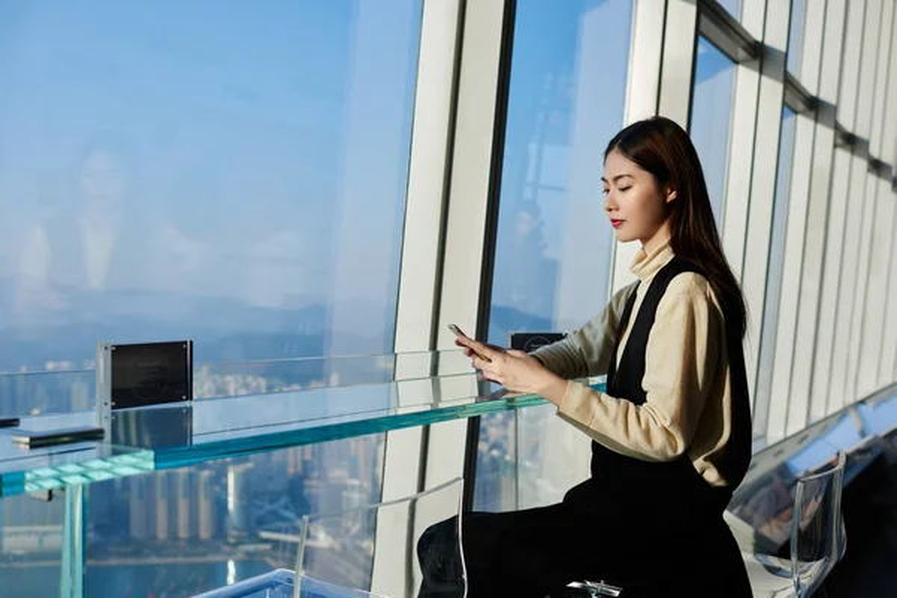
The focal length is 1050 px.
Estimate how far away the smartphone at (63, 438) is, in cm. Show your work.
Edge pixels: (11, 441), (104, 433)
Actual size parallel to the image plane ≈ 10.7 cm
Size in pixels = √((104 - 11)² + (441 - 433)²) = 93 px
Depth = focal length × actual size / size in pixels = 1050 × 10.7 / 93 = 120.8 cm
